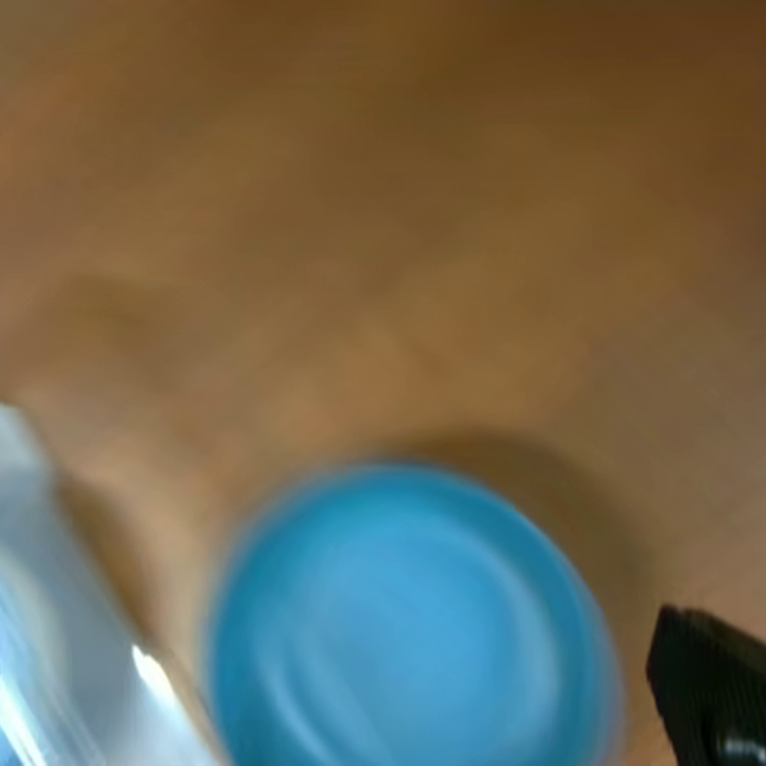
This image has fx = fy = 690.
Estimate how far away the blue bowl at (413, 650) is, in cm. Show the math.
True size ≈ 20.9 cm
Edges: (213, 614), (601, 614)
Apparent size = 601 − 213 = 388 px
Distance from the camera = focal length × true size / apparent size = 690 × 20.9 / 388 = 37.2 cm
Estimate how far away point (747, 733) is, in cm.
7.5
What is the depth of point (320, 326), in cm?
40.3
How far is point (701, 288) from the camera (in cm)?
35.0
